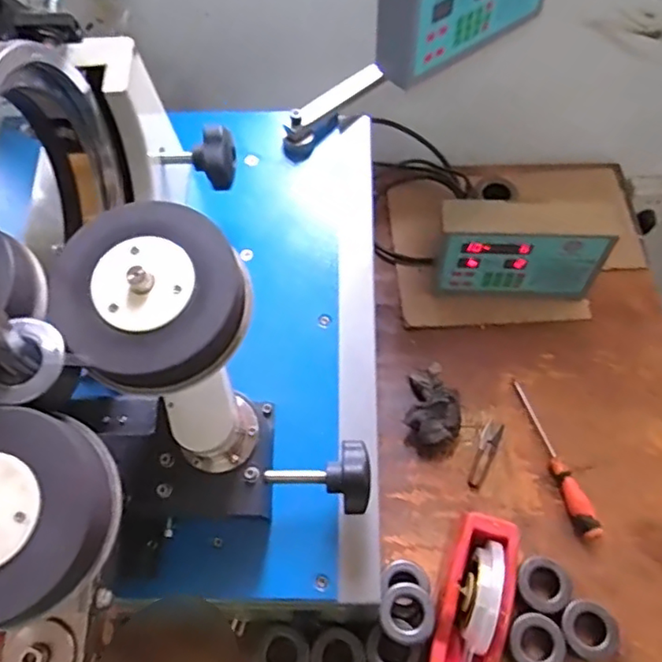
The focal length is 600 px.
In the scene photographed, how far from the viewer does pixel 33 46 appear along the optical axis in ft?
1.378

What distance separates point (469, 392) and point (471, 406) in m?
0.021

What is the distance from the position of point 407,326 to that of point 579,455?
0.293m

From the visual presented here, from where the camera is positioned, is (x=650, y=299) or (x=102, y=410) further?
(x=650, y=299)

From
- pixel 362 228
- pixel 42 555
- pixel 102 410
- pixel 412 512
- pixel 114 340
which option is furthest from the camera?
pixel 412 512

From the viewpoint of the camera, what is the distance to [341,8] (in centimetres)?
80.1

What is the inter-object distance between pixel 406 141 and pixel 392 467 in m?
0.551

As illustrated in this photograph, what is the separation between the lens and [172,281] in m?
0.422

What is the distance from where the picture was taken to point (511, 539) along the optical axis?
0.662m

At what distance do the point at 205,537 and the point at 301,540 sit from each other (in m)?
0.093

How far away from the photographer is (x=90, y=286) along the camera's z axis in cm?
42.4

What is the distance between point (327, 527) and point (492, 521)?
21.5cm

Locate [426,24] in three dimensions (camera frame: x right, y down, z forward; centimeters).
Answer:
(10.1, -32.4, 63.4)

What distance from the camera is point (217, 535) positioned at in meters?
0.578

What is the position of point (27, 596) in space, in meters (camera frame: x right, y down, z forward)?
(-0.179, 0.157, 0.354)

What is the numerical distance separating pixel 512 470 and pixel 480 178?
45.8cm

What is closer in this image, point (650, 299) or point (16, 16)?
point (16, 16)

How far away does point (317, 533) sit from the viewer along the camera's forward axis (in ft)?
1.869

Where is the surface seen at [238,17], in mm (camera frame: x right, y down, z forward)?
(-126, -427, 819)

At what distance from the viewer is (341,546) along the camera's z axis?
56.7 cm

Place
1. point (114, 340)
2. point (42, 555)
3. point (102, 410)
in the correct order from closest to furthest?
point (42, 555), point (114, 340), point (102, 410)

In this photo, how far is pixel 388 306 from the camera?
901 millimetres
